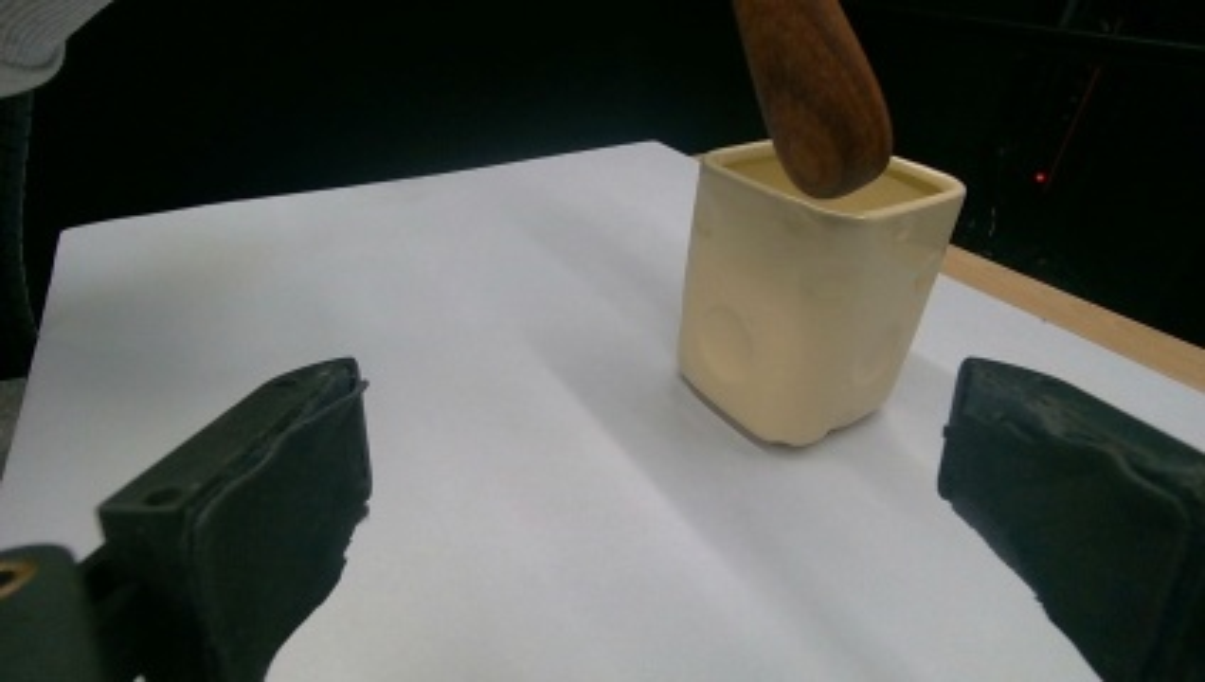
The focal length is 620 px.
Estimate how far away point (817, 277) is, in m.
0.215
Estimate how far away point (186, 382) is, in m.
0.291
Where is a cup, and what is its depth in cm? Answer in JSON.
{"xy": [808, 268], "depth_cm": 21.4}
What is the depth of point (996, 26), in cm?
96.5
